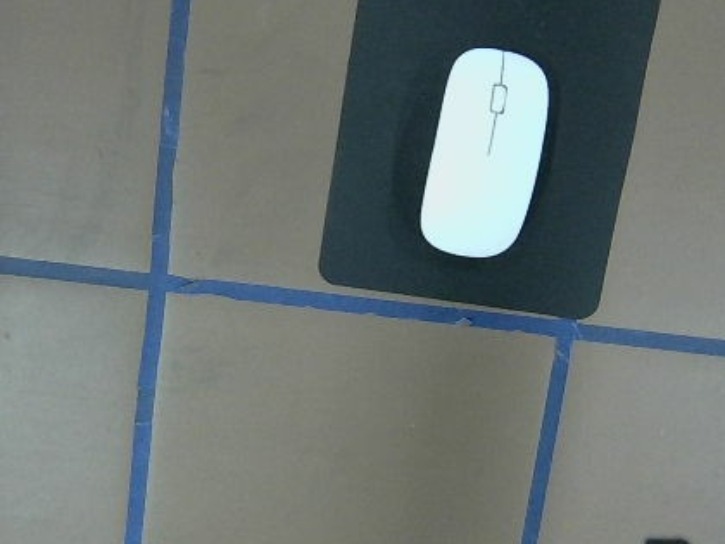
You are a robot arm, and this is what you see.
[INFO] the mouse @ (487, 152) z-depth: 17.0 inches.
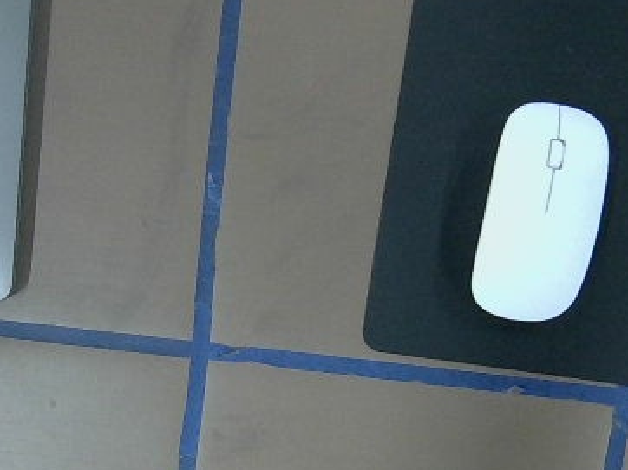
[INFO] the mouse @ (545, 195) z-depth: 16.3 inches.
